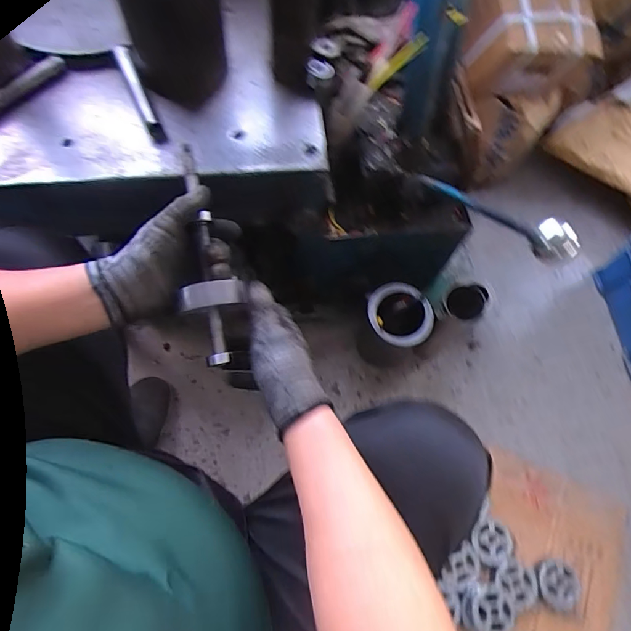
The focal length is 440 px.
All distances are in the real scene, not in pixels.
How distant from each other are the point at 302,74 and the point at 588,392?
88.5cm

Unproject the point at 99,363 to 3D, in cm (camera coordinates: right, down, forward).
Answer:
(-26.0, 5.8, 53.5)

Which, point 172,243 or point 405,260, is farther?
point 405,260

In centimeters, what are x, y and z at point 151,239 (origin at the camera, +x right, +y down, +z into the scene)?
(-16.3, -7.6, 44.2)

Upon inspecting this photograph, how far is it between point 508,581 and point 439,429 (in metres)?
0.567

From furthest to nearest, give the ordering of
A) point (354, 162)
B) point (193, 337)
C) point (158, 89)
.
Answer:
point (193, 337) > point (354, 162) > point (158, 89)

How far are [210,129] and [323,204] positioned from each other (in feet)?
0.657

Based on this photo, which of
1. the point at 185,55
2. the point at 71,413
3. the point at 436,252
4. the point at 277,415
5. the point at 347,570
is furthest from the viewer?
the point at 436,252

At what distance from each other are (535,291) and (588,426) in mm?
320

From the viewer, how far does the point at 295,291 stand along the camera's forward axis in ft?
3.131

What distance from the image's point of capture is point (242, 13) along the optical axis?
674 mm

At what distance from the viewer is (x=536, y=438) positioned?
39.28 inches

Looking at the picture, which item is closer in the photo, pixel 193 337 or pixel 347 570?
pixel 347 570

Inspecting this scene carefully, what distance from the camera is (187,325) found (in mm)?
952

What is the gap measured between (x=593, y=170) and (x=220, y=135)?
94.0cm

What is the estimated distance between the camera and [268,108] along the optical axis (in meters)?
0.640

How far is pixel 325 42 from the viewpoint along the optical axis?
630 mm

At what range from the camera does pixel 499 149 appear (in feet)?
3.456

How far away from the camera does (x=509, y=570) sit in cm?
80.9

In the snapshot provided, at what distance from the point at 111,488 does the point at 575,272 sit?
109.6 centimetres

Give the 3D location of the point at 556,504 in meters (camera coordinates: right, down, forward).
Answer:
(0.475, 0.372, 0.875)

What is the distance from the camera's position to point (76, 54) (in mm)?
628

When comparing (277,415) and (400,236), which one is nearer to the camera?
(277,415)
